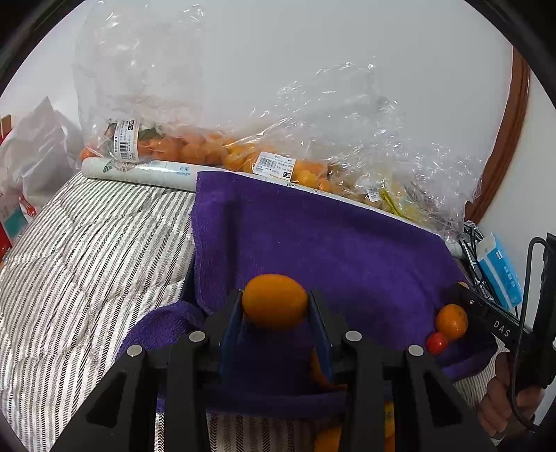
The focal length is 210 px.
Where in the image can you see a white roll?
(139, 171)

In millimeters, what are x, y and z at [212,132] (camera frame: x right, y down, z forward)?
(-99, -173, 299)

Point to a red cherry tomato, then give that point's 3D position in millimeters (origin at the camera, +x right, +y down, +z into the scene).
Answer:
[436, 342], at (155, 97, 143)

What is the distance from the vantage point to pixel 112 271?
141mm

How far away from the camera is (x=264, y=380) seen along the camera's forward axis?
114 mm

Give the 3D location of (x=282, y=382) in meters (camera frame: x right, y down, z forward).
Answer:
(0.005, 0.090, 0.115)

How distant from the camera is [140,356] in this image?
60mm

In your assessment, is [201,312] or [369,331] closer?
[201,312]

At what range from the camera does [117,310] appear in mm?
121

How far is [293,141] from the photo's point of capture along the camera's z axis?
30.0 centimetres

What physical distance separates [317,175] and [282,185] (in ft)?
0.30

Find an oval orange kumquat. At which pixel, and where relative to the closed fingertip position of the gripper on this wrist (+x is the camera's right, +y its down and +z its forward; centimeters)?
[275,299], offset (0.0, -0.5, -2.4)

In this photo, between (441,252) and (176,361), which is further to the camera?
(441,252)

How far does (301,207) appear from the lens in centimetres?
23.4

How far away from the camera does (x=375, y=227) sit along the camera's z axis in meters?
0.25

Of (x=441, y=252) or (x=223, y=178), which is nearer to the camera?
(x=223, y=178)

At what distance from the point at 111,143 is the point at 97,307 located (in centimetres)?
19.4

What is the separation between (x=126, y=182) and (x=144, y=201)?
0.196 feet

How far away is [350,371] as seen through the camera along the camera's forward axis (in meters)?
0.06

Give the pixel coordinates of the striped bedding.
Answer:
(80, 243)

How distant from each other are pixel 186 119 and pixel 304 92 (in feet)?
0.60

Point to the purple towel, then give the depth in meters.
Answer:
(330, 239), 0.234 meters
